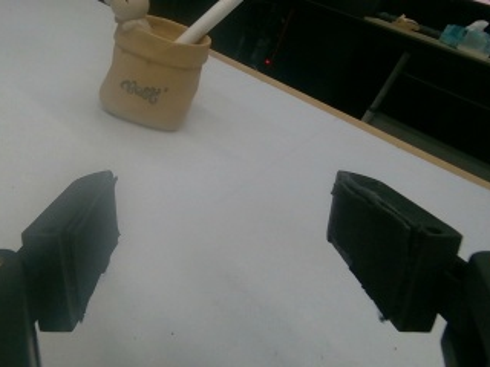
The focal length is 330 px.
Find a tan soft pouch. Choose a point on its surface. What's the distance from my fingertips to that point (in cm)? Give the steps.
Where the fingertips would meet: pixel (223, 202), depth: about 11.2 cm
Tan soft pouch: pixel (149, 87), depth: about 26.8 cm
Forward = object depth - fingertip depth = 26.8 - 11.2 = 15.6 cm
Right of the fingertips: about -4.7 cm
Down from the fingertips: about -8.3 cm
Total distance = sqrt(forward^2 + right^2 + down^2) = sqrt(15.6^2 + (-4.7)^2 + (-8.3)^2) = 18.3 cm
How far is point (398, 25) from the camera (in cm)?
112.0
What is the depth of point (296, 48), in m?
1.671
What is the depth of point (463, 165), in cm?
140.3
